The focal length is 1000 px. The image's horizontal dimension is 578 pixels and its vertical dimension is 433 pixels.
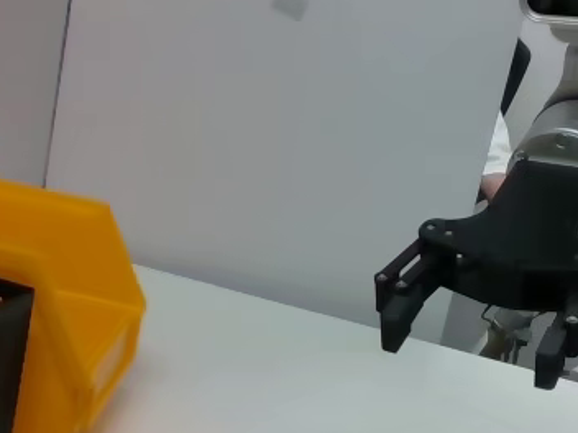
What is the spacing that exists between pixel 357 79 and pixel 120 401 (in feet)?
1.283

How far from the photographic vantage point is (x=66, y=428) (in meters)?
0.521

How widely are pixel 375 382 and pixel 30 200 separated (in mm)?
294

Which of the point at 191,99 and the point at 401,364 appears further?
the point at 191,99

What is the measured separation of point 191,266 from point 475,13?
34.8 cm

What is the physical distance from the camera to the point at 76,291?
24.95 inches

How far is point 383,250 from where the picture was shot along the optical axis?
92.2 cm

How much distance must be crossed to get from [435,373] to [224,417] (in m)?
0.230

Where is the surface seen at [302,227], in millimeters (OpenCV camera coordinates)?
(13, 10, 930)

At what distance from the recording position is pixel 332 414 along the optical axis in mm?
682

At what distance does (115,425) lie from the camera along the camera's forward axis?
60.1cm

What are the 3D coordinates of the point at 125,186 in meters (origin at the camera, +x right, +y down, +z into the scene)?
(-0.154, -0.028, 0.949)

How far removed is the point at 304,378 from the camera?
29.03 inches

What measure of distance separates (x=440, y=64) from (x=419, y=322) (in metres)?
0.238

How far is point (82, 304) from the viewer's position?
0.631 m

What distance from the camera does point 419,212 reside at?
91.0cm

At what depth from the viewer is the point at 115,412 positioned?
2.033 ft

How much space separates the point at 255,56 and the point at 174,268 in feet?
0.705

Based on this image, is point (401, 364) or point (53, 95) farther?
point (53, 95)

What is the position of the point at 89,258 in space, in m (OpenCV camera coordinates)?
(-0.125, 0.026, 0.629)
